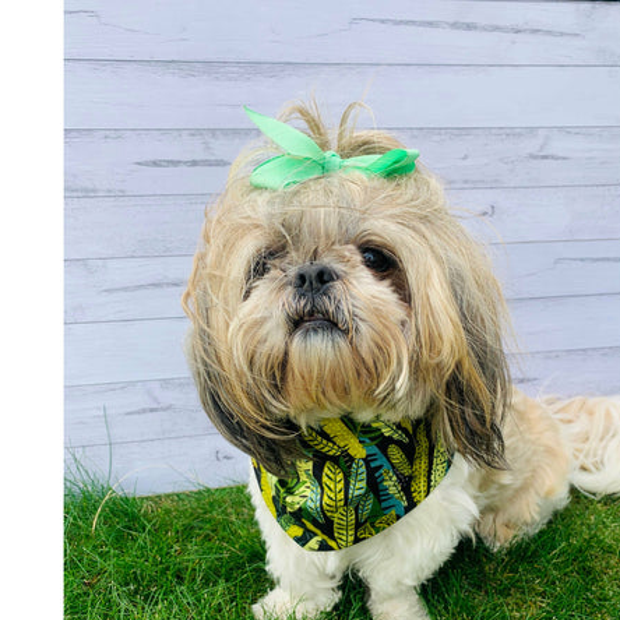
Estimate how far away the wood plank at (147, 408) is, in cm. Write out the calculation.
Edges: (64, 417), (200, 405)
Physical size ~ 13.5 cm
Size in the image = sqrt((200 - 64)**2 + (417 - 405)**2) = 137 px
Focal length ~ 770 px
Distance = focal length * physical size / size in the image = 770 * 13.5 / 137 = 75.9 cm
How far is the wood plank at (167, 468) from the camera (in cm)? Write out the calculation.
Edges: (65, 474), (247, 461)
Physical size ~ 18.8 cm
Size in the image = sqrt((247 - 65)**2 + (474 - 461)**2) = 182 px
Distance = focal length * physical size / size in the image = 770 * 18.8 / 182 = 79.5 cm
